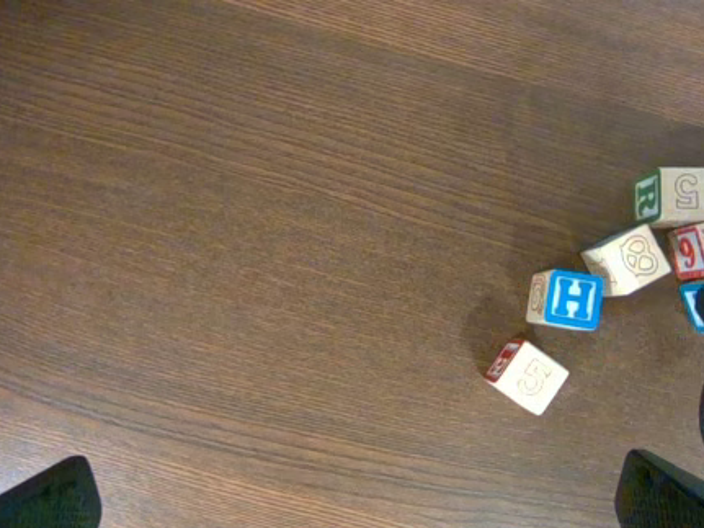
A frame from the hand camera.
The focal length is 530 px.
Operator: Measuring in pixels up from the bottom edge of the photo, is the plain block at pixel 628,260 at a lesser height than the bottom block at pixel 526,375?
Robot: no
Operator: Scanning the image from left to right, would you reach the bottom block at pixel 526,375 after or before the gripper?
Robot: after
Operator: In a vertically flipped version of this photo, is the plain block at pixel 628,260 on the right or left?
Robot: right
